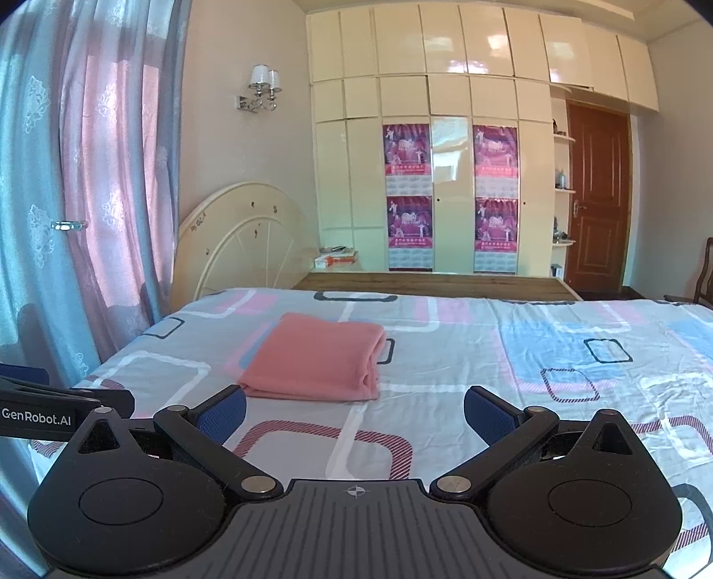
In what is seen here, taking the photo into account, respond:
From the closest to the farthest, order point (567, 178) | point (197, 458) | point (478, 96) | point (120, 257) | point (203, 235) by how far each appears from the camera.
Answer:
point (197, 458) < point (120, 257) < point (203, 235) < point (478, 96) < point (567, 178)

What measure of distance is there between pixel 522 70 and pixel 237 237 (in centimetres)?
279.1

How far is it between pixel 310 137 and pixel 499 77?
1774mm

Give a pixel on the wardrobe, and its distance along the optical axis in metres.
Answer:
[450,133], 2.436 metres

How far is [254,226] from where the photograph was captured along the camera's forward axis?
1.703 metres

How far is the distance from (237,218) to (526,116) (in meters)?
2.524

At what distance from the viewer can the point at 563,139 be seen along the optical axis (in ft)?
8.232

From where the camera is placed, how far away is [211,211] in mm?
1315

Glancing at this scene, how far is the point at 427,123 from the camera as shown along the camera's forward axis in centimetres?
243.4

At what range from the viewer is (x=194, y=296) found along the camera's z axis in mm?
1224

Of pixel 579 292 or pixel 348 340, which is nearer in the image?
pixel 348 340

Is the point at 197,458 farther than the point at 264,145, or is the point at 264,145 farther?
the point at 264,145

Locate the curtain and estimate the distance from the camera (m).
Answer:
[89, 177], 0.645 m

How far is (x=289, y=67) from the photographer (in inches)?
77.80

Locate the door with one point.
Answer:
(597, 200)

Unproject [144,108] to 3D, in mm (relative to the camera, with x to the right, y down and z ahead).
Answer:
(-707, -674, 786)

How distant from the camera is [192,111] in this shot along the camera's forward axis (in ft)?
3.760

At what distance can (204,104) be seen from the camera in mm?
1211

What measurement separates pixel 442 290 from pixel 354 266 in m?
0.886

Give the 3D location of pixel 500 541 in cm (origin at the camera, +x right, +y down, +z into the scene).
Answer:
(2.4, 3.8, 4.1)
